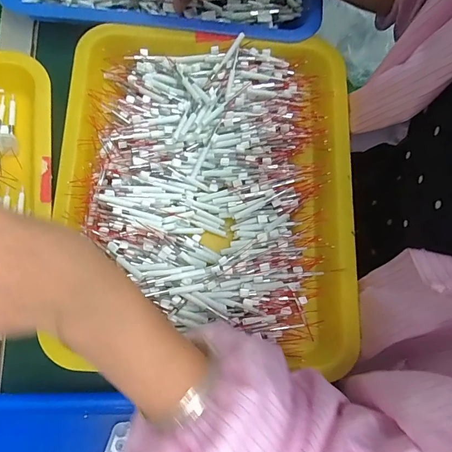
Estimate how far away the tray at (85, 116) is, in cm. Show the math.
Edges: (89, 30), (89, 372)
Actual size ≈ 31.8 cm
Apparent size = 372 - 30 = 342 px
Focal length ≈ 350 px
Distance = focal length · actual size / apparent size = 350 · 31.8 / 342 = 32.5 cm
